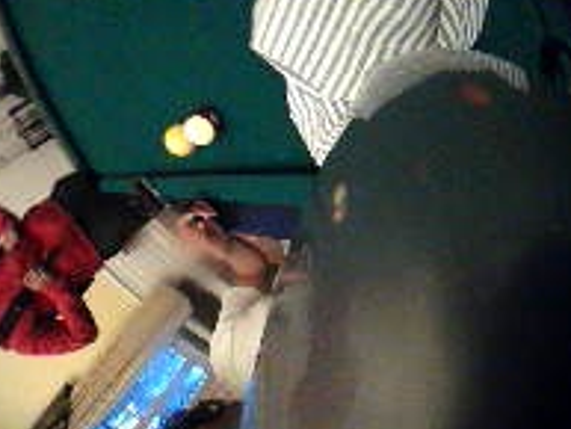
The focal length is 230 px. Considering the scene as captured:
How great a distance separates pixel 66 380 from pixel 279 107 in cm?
283.3

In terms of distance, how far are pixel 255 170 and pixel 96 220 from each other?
83.9cm

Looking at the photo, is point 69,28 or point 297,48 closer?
point 297,48

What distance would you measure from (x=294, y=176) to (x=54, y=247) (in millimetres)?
996

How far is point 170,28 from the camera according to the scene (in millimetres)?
241

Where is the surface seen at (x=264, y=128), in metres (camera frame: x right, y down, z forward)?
(-0.027, -0.125, 0.320)

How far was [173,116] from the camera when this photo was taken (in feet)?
1.175

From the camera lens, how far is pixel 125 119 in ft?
1.327

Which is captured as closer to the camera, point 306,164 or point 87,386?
point 306,164

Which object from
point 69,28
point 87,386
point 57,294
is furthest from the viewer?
point 87,386

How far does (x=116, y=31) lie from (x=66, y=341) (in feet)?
3.847

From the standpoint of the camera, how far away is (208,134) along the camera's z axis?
320mm

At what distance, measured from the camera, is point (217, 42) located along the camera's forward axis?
0.809 feet

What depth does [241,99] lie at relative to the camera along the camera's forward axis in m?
0.299

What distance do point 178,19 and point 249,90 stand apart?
152 mm

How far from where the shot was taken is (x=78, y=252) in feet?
2.263

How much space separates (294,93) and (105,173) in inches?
28.68

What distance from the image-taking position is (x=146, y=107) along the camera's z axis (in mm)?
362

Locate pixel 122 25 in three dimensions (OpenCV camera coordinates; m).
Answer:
(-0.259, -0.331, 0.244)

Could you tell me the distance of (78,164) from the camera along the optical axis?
0.608 m

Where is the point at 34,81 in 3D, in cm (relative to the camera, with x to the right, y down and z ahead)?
(-82.1, -45.9, 38.1)

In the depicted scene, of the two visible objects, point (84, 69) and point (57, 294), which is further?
point (57, 294)

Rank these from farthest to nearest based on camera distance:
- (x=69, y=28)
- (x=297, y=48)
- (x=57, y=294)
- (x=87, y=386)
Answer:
1. (x=87, y=386)
2. (x=57, y=294)
3. (x=69, y=28)
4. (x=297, y=48)
